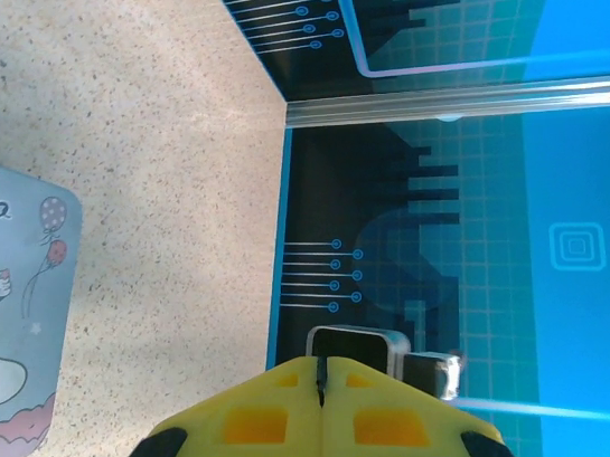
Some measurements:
| less depth (the spot at pixel (46, 12) vs the spot at pixel (64, 236)) | spot at pixel (64, 236) |
| the spot at pixel (537, 413) → the spot at pixel (46, 12) length (cm) | 74.4 |
| measured distance the spot at pixel (64, 236) to the spot at pixel (125, 265) (cm) | 16.1 |
